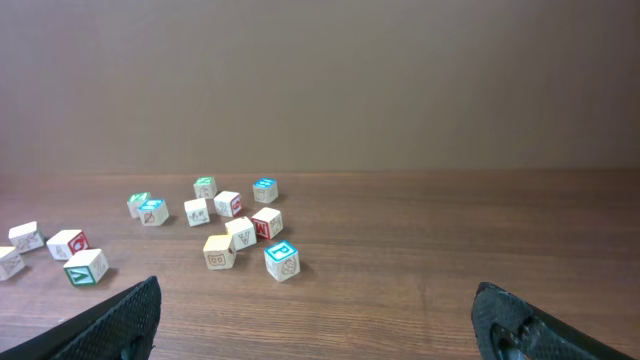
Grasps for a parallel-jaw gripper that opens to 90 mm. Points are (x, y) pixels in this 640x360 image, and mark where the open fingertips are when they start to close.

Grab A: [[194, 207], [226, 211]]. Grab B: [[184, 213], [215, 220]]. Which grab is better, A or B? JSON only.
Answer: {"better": "B", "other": "blocked"}

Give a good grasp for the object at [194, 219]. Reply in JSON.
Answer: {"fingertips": [[181, 221], [215, 213]]}

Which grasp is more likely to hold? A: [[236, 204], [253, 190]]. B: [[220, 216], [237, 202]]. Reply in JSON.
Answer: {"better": "B", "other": "finger_hits_object"}

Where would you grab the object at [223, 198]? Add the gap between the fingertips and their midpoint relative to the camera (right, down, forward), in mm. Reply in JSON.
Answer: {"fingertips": [[211, 205], [250, 210]], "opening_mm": 73, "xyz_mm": [-138, 46, 519]}

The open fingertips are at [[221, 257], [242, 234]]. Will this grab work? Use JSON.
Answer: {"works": false, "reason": "too_narrow"}

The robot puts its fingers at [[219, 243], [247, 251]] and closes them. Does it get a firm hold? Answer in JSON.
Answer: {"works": true}

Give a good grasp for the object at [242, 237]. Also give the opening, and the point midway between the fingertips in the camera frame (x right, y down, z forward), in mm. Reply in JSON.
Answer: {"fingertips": [[201, 257], [264, 240]], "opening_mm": 81, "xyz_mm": [-108, 90, 421]}

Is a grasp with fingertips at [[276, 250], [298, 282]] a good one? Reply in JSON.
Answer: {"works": true}

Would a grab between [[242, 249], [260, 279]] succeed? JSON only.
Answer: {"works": false, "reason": "slips"}

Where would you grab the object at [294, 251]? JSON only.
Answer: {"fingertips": [[263, 277], [301, 257]]}

